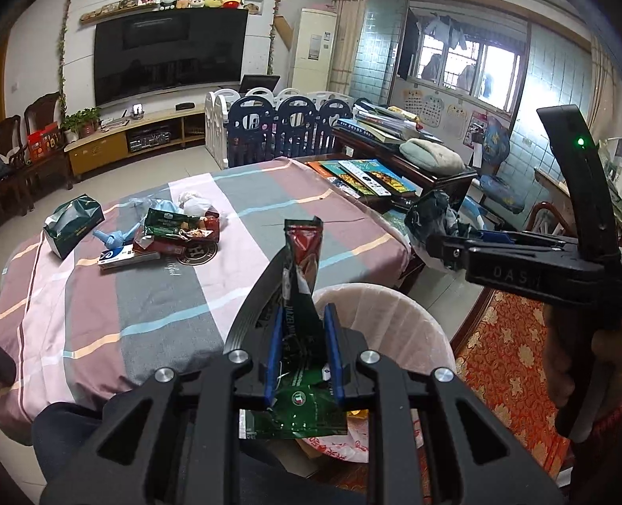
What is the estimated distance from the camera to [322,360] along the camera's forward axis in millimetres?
115

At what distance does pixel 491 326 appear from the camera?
0.480 m

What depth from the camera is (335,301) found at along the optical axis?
387 mm

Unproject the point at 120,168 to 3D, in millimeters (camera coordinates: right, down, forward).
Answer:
(-1783, -796, 1671)

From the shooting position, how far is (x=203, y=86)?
2.015m

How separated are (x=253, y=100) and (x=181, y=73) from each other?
130.9 cm

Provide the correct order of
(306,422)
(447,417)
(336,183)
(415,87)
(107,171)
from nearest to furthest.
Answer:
(447,417) → (306,422) → (336,183) → (107,171) → (415,87)

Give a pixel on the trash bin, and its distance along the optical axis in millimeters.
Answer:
(392,309), 398 millimeters

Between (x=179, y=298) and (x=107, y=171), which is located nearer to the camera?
(x=179, y=298)

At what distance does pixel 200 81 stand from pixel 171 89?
1.105ft

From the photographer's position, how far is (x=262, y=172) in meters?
0.697

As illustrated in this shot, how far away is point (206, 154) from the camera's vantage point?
1.987m

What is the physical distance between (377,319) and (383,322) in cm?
1.3

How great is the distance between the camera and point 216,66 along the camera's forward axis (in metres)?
1.935

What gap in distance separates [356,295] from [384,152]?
63.3cm

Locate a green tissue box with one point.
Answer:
[73, 226]

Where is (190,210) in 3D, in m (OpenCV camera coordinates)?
(-0.229, -0.079, 0.418)

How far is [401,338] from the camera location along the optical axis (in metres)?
0.402

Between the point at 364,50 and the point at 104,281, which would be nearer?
the point at 104,281
